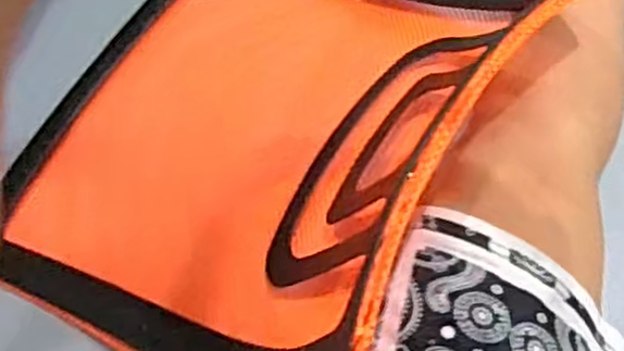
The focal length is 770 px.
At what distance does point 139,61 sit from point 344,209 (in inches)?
11.43

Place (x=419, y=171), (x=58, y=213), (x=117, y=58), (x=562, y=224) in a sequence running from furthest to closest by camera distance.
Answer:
(x=117, y=58) > (x=58, y=213) > (x=562, y=224) > (x=419, y=171)

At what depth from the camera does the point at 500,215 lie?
496 millimetres

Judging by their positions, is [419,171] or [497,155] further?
[497,155]

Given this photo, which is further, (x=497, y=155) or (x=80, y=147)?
(x=80, y=147)

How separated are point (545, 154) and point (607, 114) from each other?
10.9 centimetres

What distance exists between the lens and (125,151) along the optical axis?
27.33 inches

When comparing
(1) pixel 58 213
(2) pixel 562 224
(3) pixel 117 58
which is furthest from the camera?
(3) pixel 117 58

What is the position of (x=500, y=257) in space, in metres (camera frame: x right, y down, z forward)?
(0.120, 0.052, 0.479)

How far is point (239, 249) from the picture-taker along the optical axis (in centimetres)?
65.4

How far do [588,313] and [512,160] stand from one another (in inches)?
4.48

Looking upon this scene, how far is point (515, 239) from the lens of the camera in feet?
1.594

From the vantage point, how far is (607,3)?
633 mm

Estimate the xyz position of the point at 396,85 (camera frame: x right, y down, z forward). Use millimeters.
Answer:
(70, -74, 628)

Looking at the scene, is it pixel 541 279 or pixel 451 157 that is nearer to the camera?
pixel 541 279

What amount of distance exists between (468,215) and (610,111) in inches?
7.61

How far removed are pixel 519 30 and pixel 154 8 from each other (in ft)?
1.335

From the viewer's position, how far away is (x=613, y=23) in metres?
0.636

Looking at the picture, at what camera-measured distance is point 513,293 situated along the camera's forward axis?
47.0 centimetres

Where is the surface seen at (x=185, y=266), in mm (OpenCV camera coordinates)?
(-95, 70, 642)

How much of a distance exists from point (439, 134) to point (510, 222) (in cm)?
8.2

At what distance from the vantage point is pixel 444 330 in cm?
46.1

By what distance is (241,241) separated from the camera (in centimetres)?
65.8
